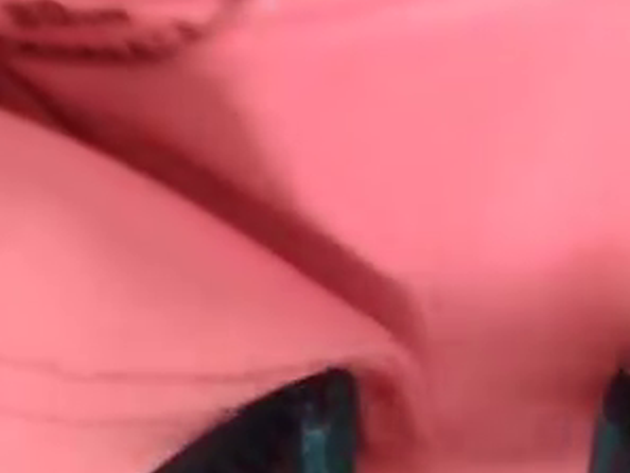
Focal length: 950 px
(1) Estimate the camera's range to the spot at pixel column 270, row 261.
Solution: about 11.8 centimetres
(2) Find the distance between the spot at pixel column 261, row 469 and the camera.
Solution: about 10.9 centimetres
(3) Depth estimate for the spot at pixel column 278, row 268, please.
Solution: about 11.8 centimetres
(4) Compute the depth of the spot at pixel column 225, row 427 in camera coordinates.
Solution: about 11.5 centimetres
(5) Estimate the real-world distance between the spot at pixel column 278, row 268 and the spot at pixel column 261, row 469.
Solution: about 2.4 centimetres
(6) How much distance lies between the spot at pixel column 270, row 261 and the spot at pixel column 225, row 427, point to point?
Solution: about 2.0 centimetres
